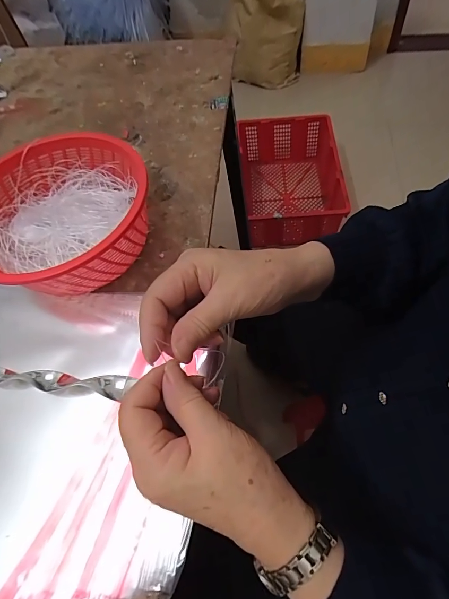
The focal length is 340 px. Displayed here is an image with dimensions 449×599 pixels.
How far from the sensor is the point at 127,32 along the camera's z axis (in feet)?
4.65

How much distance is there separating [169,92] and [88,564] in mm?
576

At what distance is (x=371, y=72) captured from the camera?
5.606ft

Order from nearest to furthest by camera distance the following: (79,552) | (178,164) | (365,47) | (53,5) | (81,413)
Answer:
(79,552) → (81,413) → (178,164) → (53,5) → (365,47)

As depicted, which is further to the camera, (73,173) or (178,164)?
(178,164)

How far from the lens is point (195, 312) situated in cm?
23.3

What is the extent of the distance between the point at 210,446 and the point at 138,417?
4.5 cm

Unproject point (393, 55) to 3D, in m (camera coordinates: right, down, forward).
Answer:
(0.906, -1.287, 1.707)

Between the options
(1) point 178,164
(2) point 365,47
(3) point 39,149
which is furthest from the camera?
(2) point 365,47

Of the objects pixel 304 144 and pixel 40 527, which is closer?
pixel 40 527

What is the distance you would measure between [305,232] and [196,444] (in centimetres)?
103.1

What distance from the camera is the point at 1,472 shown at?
0.30 metres

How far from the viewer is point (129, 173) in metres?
0.38

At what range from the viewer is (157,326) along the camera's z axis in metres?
0.23

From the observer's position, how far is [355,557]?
290 millimetres

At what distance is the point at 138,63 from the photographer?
1.887 ft

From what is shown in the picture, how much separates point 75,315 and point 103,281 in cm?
4.3

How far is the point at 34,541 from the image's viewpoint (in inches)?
10.16

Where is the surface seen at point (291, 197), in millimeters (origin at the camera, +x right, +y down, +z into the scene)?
(281, -411, 1348)

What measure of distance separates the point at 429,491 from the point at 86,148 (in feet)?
1.65

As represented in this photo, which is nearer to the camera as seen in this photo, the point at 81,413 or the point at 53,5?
the point at 81,413

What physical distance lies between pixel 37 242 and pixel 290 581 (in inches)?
14.22

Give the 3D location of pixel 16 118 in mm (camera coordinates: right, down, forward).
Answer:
(-309, -275, 553)
